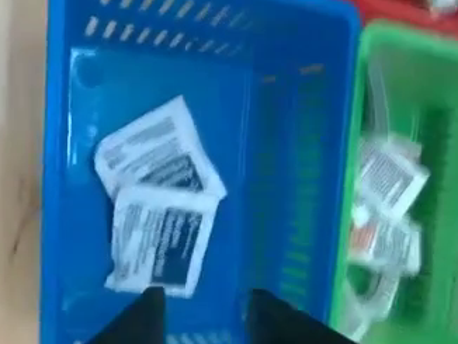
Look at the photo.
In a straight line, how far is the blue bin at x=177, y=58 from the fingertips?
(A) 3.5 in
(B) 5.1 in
(B)
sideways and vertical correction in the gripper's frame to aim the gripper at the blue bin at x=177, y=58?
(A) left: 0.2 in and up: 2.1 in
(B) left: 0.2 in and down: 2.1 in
(A)
